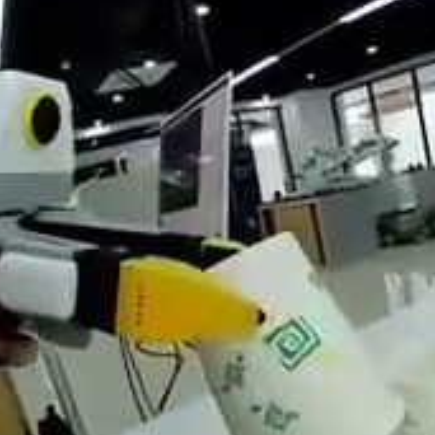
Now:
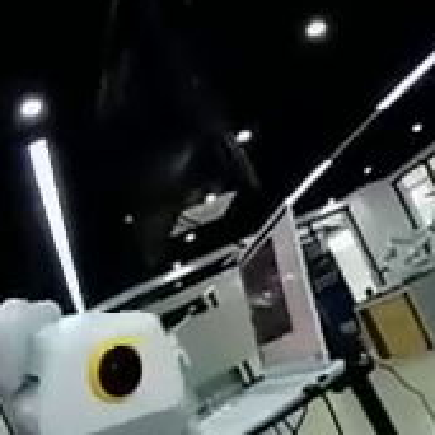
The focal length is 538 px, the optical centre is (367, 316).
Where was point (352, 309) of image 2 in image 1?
[256, 206]
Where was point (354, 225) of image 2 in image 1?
[281, 126]
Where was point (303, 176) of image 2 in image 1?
[247, 65]
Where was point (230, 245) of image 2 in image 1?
[156, 114]
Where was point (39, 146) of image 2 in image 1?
out of view
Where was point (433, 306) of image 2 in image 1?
[336, 224]
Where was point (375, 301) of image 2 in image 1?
[281, 204]
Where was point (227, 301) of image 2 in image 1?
[138, 169]
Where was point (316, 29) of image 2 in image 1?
out of view
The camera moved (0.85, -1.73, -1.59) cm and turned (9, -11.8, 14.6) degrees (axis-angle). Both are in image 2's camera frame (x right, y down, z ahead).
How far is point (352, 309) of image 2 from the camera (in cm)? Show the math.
Same point in image 1: (256, 206)
Lens distortion: small
Without the rotation = (256, 206) rotated by (-9, 11.8, -14.6) degrees = (356, 309)
Parallax in x = 356 - 352 = 4 px, too small to triangulate
Depth by eye: about 542.0 cm
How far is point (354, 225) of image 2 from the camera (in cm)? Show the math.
Same point in image 1: (281, 126)
Lens distortion: too large to triangulate
Depth by eye: about 547.4 cm
